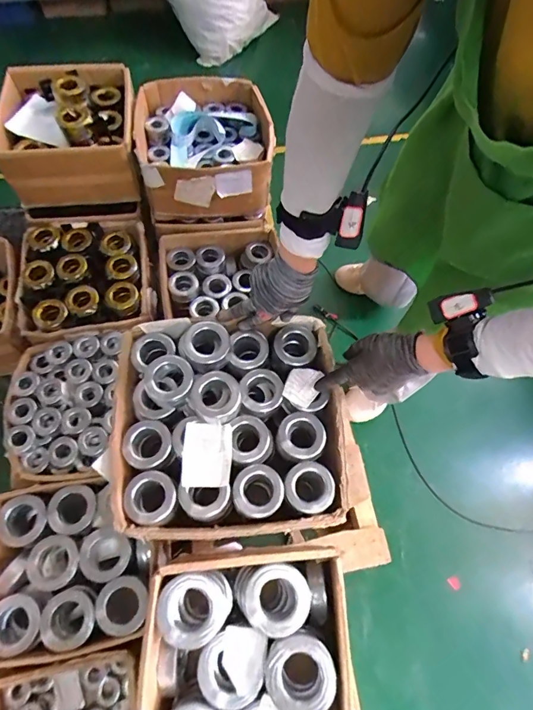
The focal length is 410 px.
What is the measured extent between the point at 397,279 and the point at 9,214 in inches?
48.72

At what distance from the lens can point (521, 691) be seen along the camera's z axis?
1.005 meters

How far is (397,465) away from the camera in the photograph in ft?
4.012

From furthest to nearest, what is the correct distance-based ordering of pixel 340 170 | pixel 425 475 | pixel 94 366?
pixel 425 475 > pixel 94 366 > pixel 340 170

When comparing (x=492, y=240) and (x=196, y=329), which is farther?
(x=196, y=329)

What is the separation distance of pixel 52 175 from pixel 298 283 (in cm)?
74.1

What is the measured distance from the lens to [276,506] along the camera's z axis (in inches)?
22.35

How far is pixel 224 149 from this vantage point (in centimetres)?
117.1

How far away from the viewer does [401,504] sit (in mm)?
1192

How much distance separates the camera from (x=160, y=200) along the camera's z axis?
1089 mm

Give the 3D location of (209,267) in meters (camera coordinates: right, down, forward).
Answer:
(-0.164, -0.252, 1.194)

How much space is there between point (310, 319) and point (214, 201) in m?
0.598

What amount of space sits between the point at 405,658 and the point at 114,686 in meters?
0.695

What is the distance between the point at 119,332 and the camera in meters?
1.035

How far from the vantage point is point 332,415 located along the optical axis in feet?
2.045

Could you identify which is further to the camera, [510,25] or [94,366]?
[94,366]

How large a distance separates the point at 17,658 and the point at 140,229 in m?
1.022

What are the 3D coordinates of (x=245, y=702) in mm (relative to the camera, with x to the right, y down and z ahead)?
(-32, 548, 652)

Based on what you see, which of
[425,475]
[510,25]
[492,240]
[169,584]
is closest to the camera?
[510,25]

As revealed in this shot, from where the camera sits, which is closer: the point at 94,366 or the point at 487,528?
the point at 94,366

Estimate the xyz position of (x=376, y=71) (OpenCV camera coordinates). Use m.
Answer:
(0.095, -0.245, 0.357)

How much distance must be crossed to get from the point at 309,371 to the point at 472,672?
95.5 cm

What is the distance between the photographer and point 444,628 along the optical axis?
3.510 feet
